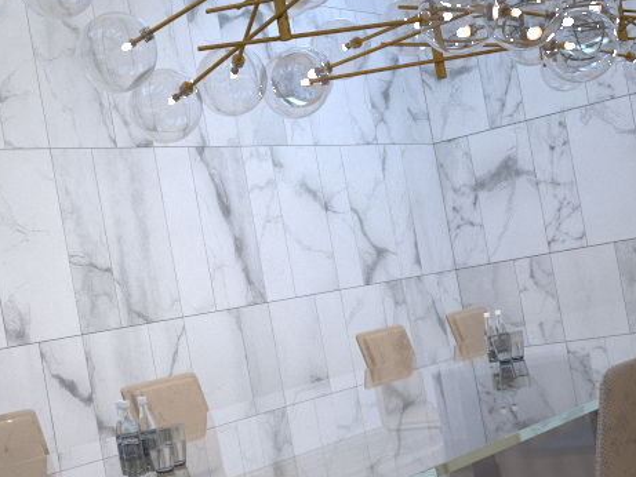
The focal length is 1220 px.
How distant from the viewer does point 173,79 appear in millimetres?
4563

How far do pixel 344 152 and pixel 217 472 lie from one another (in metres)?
7.77

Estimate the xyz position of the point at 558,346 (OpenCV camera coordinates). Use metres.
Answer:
(1.07, 0.48, 5.50)

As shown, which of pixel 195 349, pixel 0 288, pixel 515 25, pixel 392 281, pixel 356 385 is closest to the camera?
pixel 515 25

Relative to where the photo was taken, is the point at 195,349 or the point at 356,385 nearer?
the point at 356,385

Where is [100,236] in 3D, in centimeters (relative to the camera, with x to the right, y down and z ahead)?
(-148, -1, 826)

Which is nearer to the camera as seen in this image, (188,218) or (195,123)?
(195,123)

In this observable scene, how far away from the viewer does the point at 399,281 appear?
1118 centimetres

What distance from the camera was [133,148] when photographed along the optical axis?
8666 mm

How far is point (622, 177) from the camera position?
1101 cm

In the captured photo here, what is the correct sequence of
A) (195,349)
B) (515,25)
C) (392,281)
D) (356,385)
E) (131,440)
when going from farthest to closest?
(392,281) > (195,349) > (356,385) > (515,25) > (131,440)

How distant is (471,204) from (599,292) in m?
1.52

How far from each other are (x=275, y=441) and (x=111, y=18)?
159 cm

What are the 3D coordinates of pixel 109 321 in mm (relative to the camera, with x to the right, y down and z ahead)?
(-1409, 565, 8197)

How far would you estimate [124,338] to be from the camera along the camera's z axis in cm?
828

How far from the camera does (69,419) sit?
776cm

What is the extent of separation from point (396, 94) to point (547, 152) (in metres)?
1.50

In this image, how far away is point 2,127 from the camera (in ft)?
25.4

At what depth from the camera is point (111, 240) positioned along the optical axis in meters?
8.33

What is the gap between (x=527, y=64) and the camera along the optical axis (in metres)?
5.40

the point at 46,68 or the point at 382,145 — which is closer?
the point at 46,68

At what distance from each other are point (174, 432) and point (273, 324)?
6186 mm

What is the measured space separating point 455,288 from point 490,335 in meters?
6.82
